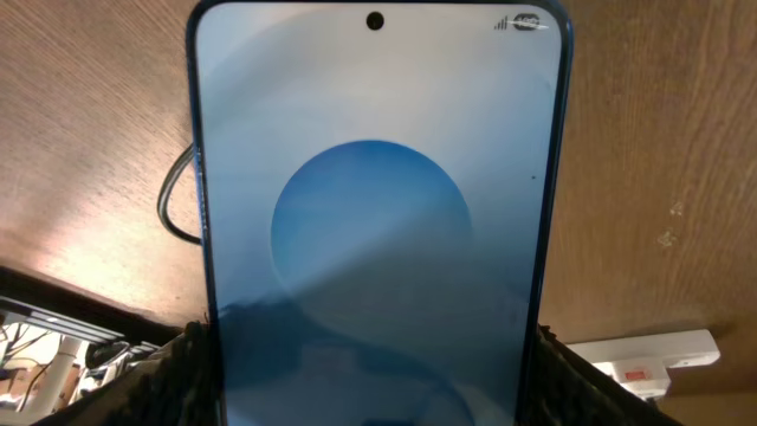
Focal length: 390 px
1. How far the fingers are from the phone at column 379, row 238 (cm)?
3.4 cm.
